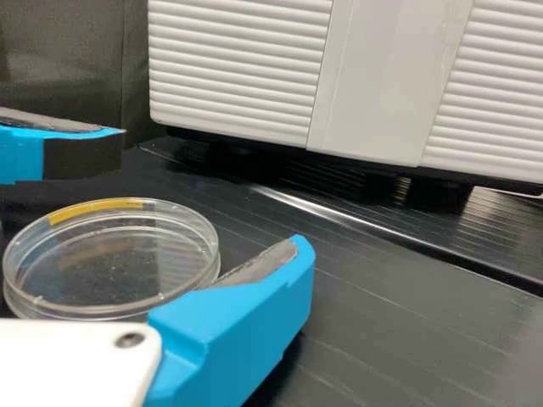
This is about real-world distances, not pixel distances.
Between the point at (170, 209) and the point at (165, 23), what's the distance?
5.3 inches.
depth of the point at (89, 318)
5.9 inches.
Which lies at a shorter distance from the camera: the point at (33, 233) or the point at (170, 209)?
The point at (33, 233).
